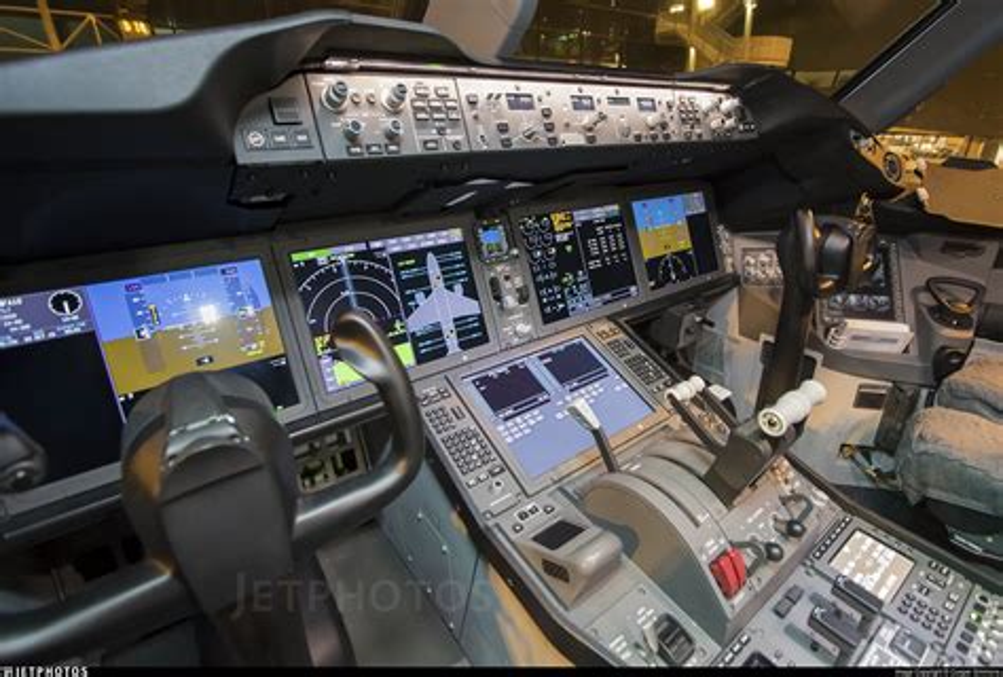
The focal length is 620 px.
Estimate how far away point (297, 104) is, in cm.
88.7
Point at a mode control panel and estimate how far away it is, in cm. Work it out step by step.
Pixel: (472, 115)
Edges: (240, 123), (748, 111)
Size in pixels = sqrt((748 - 240)^2 + (123 - 111)^2) = 508 px
Real size: about 85.0 cm
Depth = focal length * real size / size in pixels = 620 * 85.0 / 508 = 103.7 cm
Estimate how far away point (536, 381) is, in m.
1.31
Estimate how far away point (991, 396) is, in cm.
139.9
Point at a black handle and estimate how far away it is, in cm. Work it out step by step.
Pixel: (390, 460)
Edges: (350, 527), (386, 337)
Size in pixels = sqrt((386 - 350)^2 + (527 - 337)^2) = 193 px
Real size: about 19.2 cm
Depth = focal length * real size / size in pixels = 620 * 19.2 / 193 = 61.7 cm
